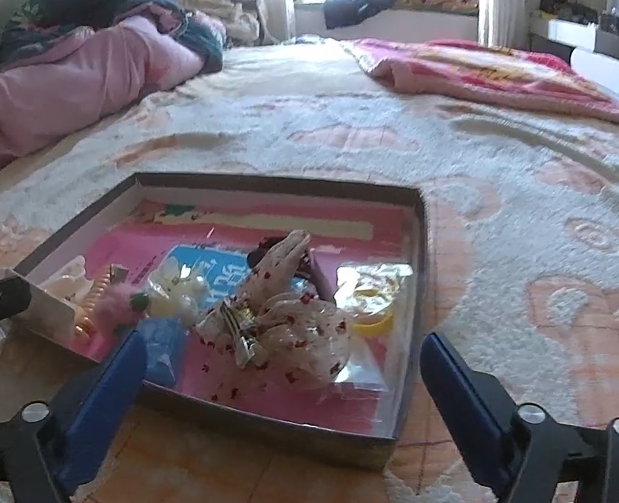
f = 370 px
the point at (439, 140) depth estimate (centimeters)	49.4
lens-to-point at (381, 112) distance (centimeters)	58.2
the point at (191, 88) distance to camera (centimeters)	88.8
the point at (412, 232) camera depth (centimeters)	30.1
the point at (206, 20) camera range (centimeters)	113.3
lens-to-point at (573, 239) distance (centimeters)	29.4
